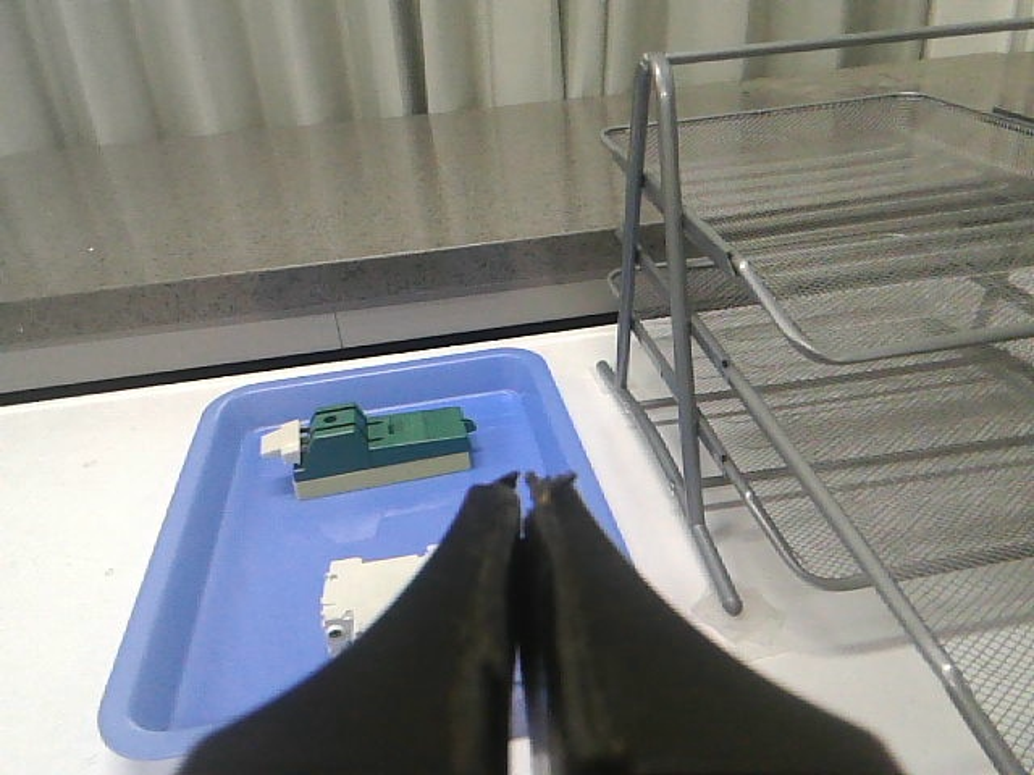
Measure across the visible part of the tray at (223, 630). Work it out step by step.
True size ≈ 29.4 cm
Edge pixels: (136, 606), (564, 407)
Size in the image = √((564 - 136)² + (606 - 407)²) = 472 px
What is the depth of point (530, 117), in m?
1.119
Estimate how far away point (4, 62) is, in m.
1.133
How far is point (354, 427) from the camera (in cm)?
52.8
